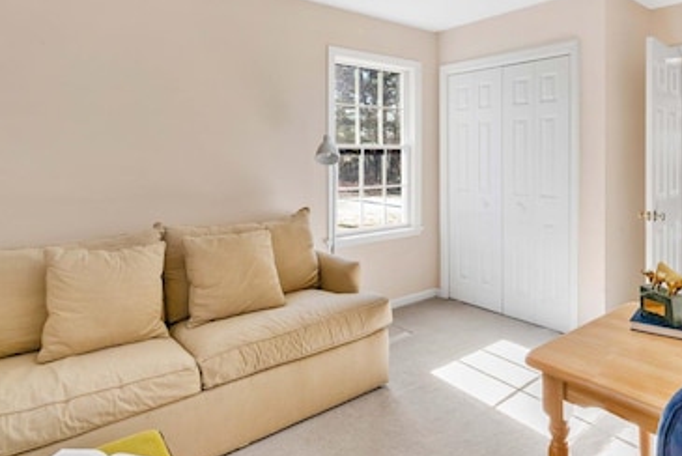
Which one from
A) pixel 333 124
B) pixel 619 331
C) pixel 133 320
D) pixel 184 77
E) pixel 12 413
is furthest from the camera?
pixel 333 124

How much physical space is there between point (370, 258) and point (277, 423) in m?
1.78

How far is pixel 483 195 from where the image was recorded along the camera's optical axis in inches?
158

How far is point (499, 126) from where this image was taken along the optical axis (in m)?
3.75

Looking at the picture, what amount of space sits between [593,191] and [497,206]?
884mm

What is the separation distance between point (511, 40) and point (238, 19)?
7.02 ft

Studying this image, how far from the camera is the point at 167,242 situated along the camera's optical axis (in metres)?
2.96

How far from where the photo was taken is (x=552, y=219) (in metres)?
3.47

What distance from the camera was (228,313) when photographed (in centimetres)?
275

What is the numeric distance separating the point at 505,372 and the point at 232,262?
1.80 metres

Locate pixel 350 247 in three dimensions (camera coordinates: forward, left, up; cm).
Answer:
(401, -11, -14)

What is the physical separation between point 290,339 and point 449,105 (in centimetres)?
266

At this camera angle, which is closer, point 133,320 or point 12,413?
point 12,413

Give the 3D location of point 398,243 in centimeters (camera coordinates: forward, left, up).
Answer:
(430, -56, -12)

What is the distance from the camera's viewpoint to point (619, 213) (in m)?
3.22

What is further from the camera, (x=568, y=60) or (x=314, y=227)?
(x=314, y=227)

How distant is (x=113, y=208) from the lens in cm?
302

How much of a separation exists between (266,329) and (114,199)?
125 cm

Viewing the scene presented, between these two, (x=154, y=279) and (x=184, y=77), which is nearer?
(x=154, y=279)

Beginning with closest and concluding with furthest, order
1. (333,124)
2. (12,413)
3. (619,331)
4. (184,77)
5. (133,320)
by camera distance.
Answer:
(619,331) < (12,413) < (133,320) < (184,77) < (333,124)

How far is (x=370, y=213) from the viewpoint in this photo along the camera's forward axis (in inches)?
166

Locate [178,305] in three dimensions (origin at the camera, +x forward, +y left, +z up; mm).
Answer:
(2862, 853, -394)

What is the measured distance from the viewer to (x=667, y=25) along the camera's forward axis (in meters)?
3.17
